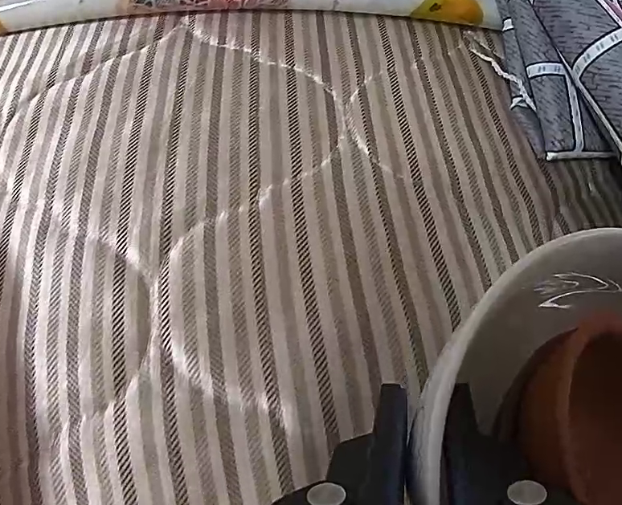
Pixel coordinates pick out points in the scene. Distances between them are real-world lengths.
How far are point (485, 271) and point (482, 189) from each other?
3.9 centimetres

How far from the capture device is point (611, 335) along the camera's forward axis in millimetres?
104

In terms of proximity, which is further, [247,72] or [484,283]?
[247,72]

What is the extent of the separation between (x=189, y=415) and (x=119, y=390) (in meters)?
0.023

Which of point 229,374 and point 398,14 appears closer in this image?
point 229,374

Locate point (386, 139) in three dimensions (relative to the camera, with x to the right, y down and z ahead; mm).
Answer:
(30, -46, 197)

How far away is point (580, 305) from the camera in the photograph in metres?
0.121

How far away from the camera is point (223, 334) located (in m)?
0.151

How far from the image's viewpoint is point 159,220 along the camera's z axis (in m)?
0.167

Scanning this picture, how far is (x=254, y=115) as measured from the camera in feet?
0.634

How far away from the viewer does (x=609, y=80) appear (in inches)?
6.45

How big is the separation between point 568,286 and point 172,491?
0.408 feet

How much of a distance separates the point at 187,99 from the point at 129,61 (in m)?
0.039

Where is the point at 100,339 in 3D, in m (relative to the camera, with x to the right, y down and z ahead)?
(-0.068, 0.026, 0.145)

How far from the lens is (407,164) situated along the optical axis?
19.2cm

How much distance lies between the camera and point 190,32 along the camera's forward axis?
0.214 m

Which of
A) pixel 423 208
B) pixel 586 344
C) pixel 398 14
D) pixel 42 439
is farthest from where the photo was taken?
pixel 398 14

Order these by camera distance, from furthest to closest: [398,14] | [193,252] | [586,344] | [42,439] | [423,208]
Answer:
[398,14], [423,208], [193,252], [42,439], [586,344]

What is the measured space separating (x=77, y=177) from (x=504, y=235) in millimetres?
165

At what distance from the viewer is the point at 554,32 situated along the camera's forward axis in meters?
0.182

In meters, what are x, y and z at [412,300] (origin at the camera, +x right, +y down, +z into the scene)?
(0.034, 0.016, 0.164)

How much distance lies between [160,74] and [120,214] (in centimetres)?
6.9

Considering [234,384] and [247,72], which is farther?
[247,72]
